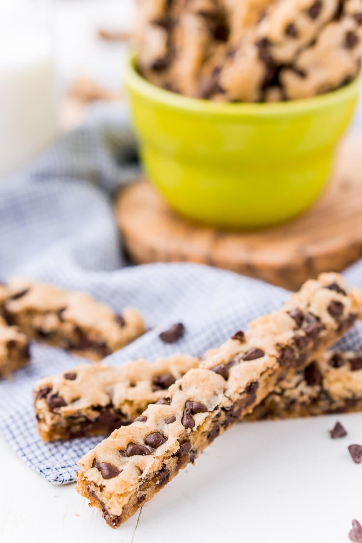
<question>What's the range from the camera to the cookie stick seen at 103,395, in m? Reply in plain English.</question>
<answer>In this image, the depth of the cookie stick seen at 103,395 is roughly 0.464m.</answer>
